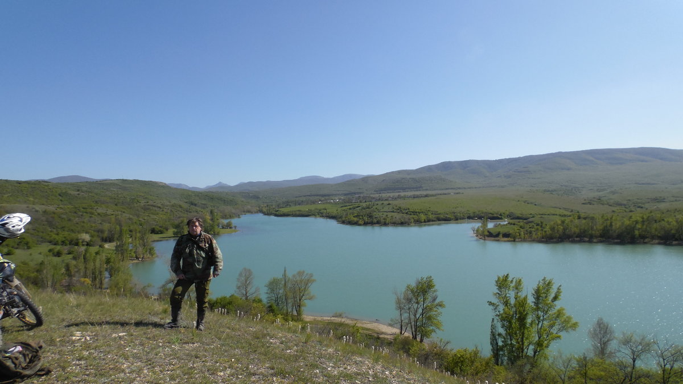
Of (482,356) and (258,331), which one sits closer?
(258,331)

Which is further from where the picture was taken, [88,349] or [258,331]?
[258,331]

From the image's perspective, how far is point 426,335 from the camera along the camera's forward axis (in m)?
24.4

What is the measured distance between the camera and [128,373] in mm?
4043

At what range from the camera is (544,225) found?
7556cm

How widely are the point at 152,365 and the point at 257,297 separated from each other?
29.8 metres

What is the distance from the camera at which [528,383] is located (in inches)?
598

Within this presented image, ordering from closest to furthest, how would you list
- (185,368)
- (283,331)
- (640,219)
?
1. (185,368)
2. (283,331)
3. (640,219)

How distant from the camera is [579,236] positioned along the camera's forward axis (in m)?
66.3

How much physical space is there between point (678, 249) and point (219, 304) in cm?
6950

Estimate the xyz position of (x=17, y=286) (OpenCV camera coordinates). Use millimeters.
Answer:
(-4293, 1251, 4285)

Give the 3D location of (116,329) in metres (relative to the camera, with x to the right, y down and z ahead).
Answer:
(-3.66, 2.25, 5.28)

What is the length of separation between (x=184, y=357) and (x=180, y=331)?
102cm

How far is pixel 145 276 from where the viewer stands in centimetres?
4584

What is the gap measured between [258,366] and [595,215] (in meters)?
91.2

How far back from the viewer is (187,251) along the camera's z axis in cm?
541

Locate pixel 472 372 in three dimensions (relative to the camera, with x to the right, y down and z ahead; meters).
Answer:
(6.20, 8.59, 15.35)

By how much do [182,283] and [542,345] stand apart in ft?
78.6

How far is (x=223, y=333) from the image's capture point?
5.93 m

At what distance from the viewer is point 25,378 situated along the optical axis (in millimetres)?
3502

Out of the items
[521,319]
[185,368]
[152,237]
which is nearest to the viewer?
[185,368]

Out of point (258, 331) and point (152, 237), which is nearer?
point (258, 331)

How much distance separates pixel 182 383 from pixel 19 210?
69.2 meters
